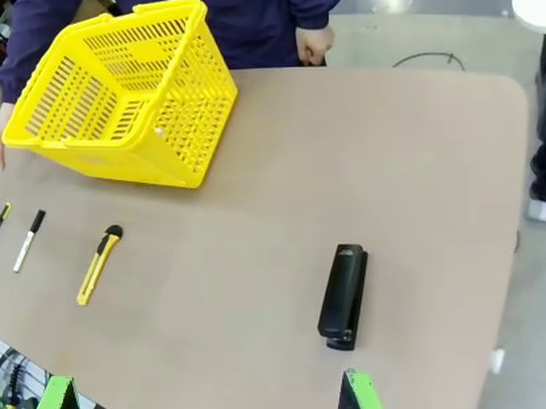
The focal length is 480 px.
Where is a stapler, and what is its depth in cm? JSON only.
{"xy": [345, 295], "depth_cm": 50.0}
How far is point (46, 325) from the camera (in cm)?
80.5
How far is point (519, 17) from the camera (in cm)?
56.0
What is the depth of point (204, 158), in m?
0.72
